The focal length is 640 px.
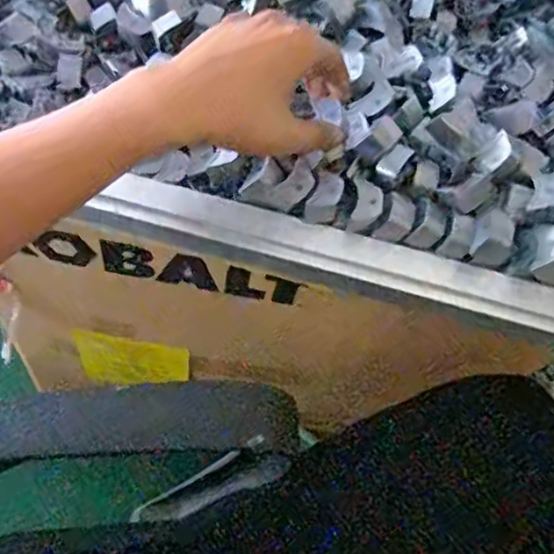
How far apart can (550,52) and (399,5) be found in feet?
0.466

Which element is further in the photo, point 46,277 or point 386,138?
point 46,277

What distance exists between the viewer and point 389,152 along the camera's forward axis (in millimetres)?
494

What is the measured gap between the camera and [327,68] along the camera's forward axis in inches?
17.43

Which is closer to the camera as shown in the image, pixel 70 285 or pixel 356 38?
pixel 356 38

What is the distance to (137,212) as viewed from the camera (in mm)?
465

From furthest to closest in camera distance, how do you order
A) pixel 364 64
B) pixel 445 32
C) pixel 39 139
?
pixel 445 32 → pixel 364 64 → pixel 39 139

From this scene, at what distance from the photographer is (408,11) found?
1.958ft

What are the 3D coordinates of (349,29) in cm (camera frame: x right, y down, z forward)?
(6.1, -21.5, 57.3)

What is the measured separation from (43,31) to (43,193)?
0.710 feet

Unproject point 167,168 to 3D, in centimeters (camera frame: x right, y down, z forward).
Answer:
(-8.5, -8.2, 48.4)

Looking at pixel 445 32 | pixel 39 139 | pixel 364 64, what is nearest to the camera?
pixel 39 139

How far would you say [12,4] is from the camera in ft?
1.769

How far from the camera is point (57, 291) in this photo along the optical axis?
63.8 centimetres

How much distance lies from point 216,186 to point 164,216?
0.051 metres

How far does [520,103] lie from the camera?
1.807 feet

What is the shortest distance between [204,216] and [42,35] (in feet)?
0.688

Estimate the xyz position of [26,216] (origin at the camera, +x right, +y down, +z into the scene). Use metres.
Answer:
(-0.152, -0.036, 0.377)

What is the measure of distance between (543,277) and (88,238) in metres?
0.348

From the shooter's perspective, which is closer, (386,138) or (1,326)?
(386,138)

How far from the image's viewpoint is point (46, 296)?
637 millimetres

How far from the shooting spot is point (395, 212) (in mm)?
484

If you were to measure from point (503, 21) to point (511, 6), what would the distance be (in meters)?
0.028
